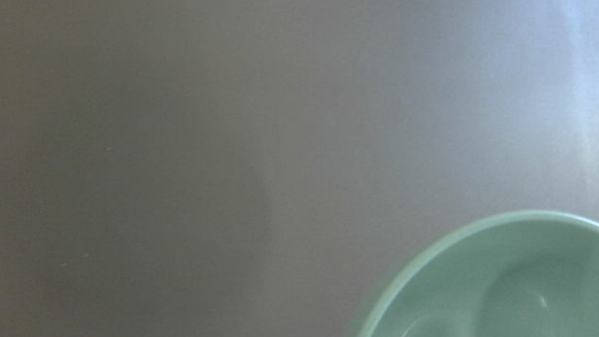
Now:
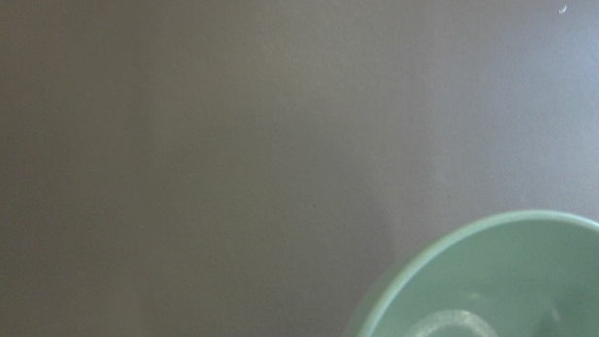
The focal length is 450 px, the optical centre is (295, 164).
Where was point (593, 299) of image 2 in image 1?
out of view
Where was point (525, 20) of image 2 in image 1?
out of view
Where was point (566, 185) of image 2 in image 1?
out of view
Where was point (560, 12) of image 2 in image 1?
out of view
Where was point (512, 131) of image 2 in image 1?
out of view
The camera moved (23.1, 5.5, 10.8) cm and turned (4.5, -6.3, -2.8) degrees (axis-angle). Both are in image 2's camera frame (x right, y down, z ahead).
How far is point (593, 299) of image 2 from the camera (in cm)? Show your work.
Same point in image 1: out of view, so can't triangulate
Depth ≈ 18.3 cm
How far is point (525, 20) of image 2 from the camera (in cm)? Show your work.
Same point in image 1: out of view, so can't triangulate
Depth ≈ 31.5 cm
